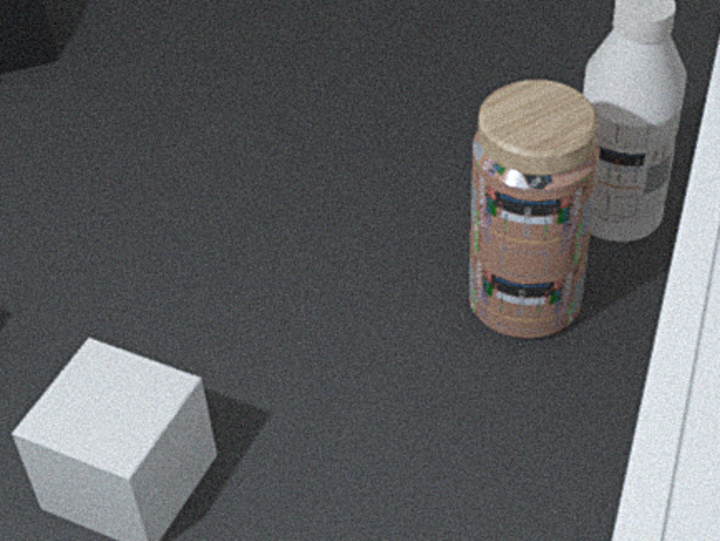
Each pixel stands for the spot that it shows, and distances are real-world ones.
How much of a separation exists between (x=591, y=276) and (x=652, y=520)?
0.498 meters

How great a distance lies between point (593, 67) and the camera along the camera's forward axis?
2.275 feet

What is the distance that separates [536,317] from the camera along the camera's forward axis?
2.249ft

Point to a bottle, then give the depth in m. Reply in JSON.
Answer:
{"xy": [636, 115], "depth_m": 0.685}

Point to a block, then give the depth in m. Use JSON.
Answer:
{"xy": [118, 443], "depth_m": 0.591}

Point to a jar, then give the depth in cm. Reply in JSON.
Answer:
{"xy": [531, 206], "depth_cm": 62.8}

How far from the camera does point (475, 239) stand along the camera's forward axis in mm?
674

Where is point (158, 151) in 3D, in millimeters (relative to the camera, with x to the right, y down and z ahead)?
(-124, -73, 821)

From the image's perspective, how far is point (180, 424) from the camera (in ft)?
1.998

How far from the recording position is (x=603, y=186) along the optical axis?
727 mm

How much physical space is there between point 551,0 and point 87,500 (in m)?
0.494

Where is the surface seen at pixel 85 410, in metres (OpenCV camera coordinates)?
(-0.124, 0.064, 0.604)

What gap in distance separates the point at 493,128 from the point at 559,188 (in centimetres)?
4.2

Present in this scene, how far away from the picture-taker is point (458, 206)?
2.548ft

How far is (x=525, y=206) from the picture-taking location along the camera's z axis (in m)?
0.629

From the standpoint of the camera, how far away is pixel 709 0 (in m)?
0.909

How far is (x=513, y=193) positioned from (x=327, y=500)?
17.2cm
